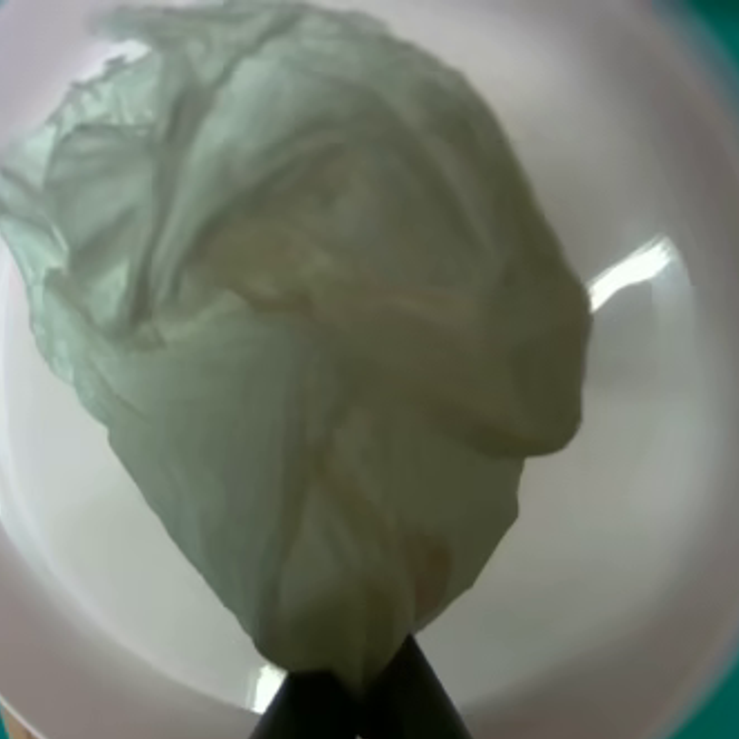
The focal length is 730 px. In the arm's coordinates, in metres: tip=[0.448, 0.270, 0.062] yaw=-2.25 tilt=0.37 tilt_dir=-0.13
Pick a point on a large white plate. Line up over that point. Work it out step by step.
Large white plate: at (586, 644)
Spot straight below the gripper: (415, 533)
Gap right in the picture ≈ 0.034 m
Gap up in the picture ≈ -0.015 m
Picture right, in the arm's axes = (cos(yaw), sin(yaw)) = (cos(-2.25), sin(-2.25)) = (-0.628, -0.778)
Picture up, in the arm's axes = (-sin(yaw), cos(yaw)) = (0.778, -0.628)
Move = gap right × picture right + gap up × picture up = 0.034 × (-0.628, -0.778) + (-0.015) × (0.778, -0.628) = (-0.033, -0.017) m
Target = tip + move = (0.448, 0.270) + (-0.033, -0.017) = (0.415, 0.253) m
Distance to move = √((-0.033)² + (-0.017)²) = 0.037 m
Lined up already (within 0.02 m)? 0.037 ≥ 0.02, so no
